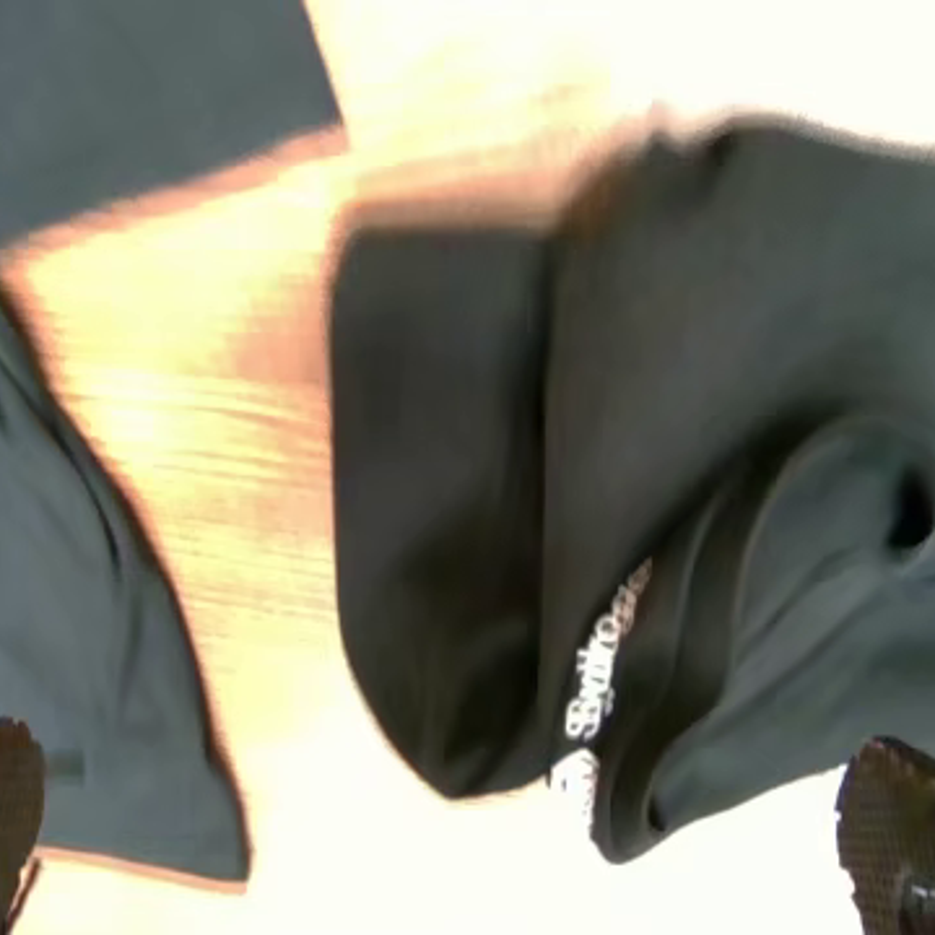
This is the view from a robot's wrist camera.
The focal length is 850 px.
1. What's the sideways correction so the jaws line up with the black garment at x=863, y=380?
Something like 12 cm right.
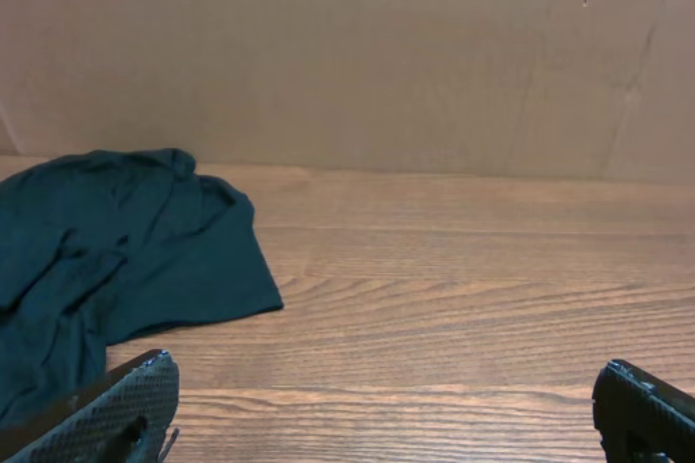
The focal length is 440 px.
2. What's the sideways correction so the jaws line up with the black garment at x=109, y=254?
Something like 24 cm left.
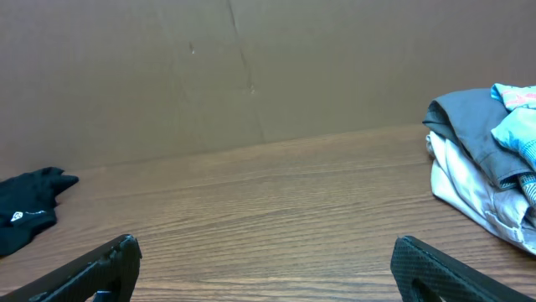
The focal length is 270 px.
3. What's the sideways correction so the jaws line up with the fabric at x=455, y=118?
Something like 25 cm right.
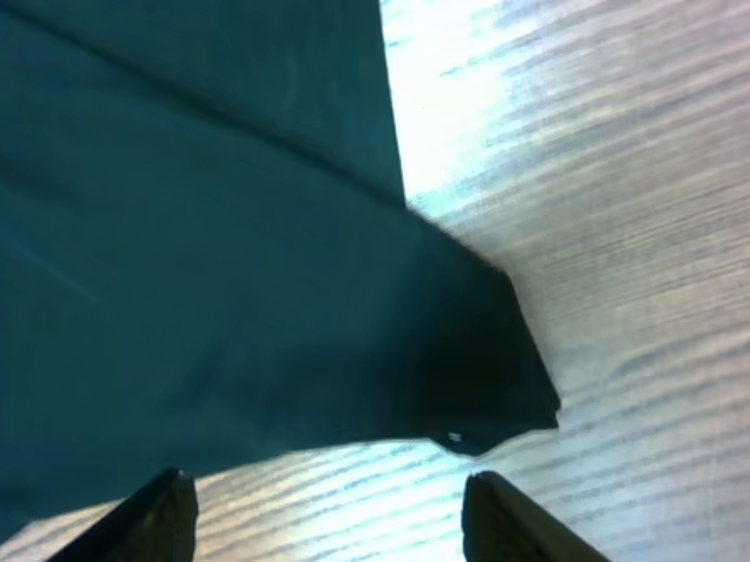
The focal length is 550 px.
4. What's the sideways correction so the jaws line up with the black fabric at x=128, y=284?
Something like 10 cm left.
